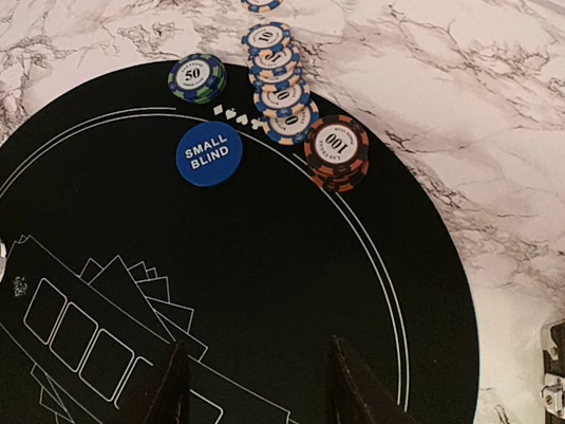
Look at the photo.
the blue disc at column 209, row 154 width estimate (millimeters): 48
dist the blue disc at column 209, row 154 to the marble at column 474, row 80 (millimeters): 205
